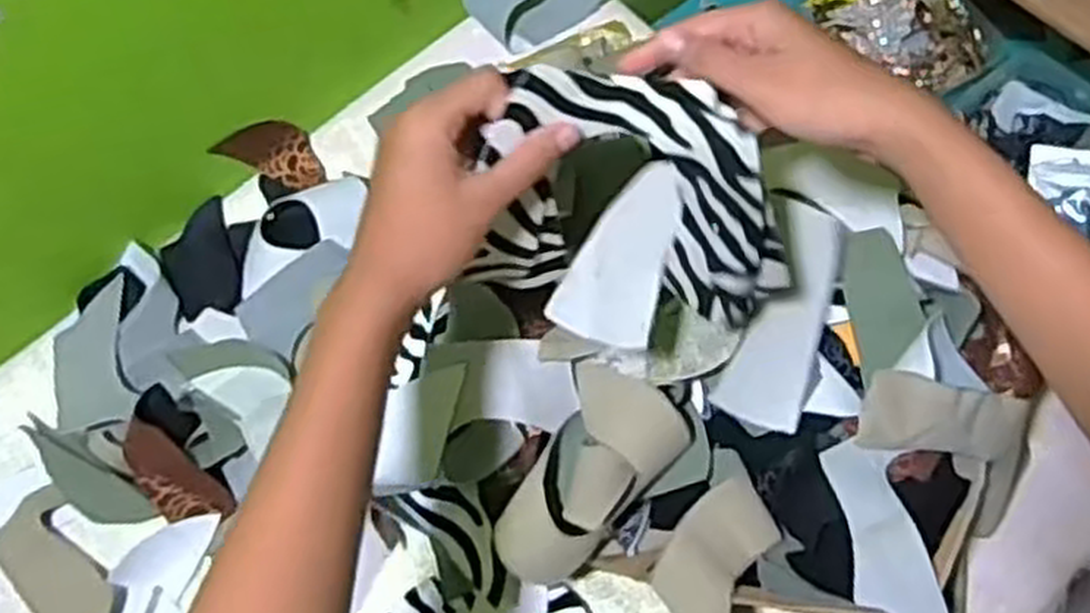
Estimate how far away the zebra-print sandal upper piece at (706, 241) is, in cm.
49.6
